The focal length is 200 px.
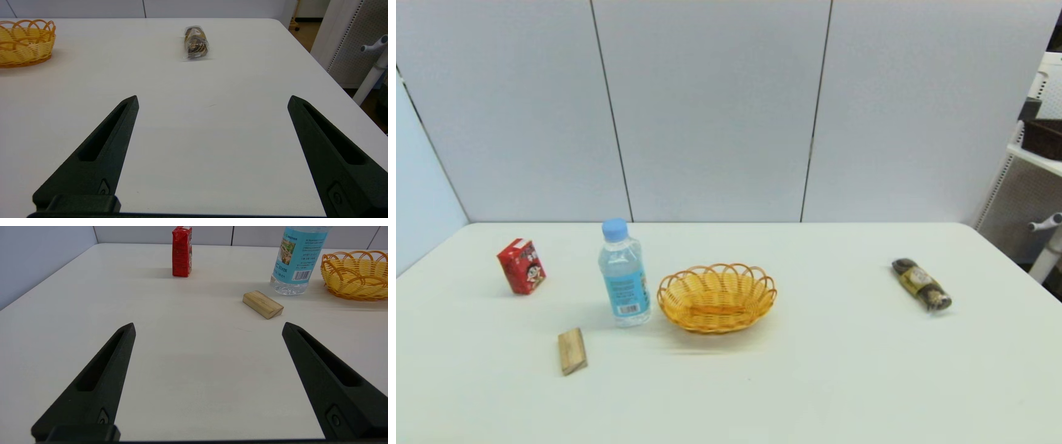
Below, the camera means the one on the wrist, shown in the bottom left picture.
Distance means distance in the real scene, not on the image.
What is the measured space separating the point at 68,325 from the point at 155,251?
353 mm

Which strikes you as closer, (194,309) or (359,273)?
(194,309)

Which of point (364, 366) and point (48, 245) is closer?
point (364, 366)

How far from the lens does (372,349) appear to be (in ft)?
0.827

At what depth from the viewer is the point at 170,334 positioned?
269 millimetres

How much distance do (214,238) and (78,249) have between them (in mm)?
374

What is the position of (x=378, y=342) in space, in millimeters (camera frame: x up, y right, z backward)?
(-6, 249, -265)

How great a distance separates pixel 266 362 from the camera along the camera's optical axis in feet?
0.765

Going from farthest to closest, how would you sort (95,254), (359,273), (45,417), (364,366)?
(95,254) → (359,273) → (364,366) → (45,417)

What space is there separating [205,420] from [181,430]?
2.3 centimetres

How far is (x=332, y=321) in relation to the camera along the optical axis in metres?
0.300

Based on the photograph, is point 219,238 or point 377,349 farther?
point 219,238

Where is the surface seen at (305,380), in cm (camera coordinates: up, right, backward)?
(-2.1, 5.4, -9.7)

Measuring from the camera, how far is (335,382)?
76 millimetres

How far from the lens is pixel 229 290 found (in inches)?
14.63

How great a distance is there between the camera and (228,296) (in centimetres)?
35.7

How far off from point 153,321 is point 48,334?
0.141 metres

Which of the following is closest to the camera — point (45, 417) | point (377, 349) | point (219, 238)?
point (45, 417)

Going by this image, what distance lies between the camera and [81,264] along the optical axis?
0.456 m

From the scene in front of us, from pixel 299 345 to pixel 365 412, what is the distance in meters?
0.044

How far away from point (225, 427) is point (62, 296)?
1.150 feet

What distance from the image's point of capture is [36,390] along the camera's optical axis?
0.647ft

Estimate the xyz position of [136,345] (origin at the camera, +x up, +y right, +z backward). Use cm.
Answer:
(-0.9, -7.8, -25.2)
